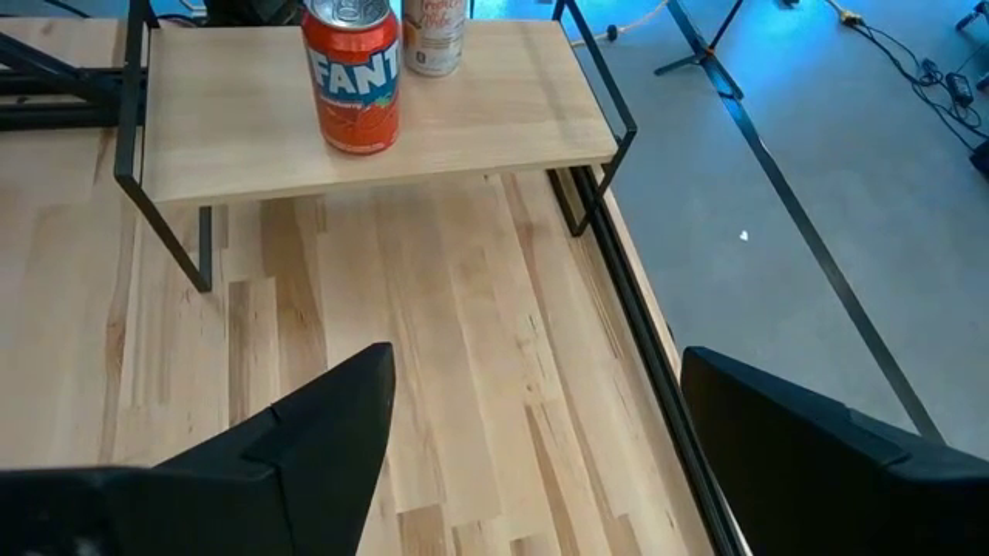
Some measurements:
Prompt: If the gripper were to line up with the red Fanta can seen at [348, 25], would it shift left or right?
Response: Left.

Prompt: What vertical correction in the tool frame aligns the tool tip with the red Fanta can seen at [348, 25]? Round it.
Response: Up 0.10 metres.

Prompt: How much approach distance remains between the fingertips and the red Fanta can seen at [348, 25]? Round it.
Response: ~0.26 metres.

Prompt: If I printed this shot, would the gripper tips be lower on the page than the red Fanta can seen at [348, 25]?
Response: Yes.

